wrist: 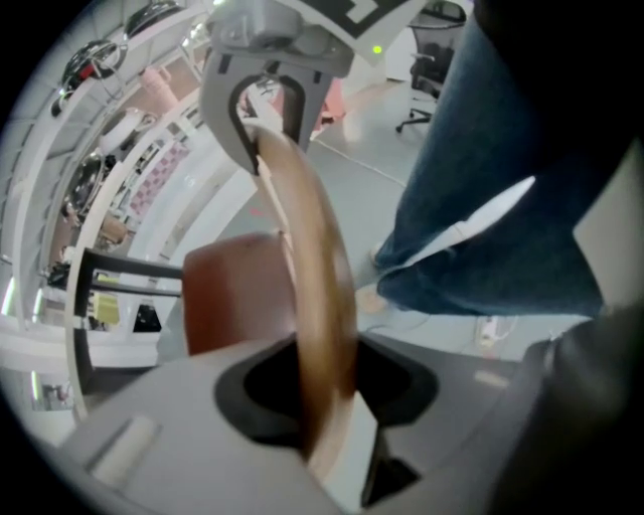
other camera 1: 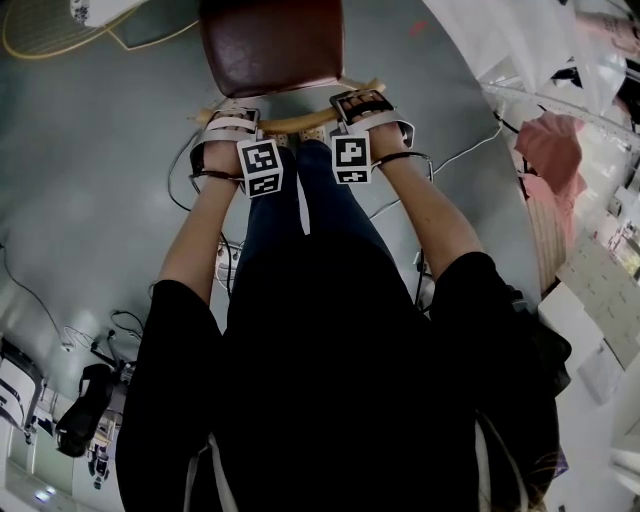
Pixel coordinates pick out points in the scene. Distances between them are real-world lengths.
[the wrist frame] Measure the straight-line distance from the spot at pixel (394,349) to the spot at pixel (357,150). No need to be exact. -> 123 cm
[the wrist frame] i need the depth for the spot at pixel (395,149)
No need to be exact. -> 92 cm
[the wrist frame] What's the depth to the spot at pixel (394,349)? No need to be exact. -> 7 cm
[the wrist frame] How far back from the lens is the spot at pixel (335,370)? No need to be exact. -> 7 cm
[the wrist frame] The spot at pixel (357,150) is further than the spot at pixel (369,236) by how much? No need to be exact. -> 15 cm
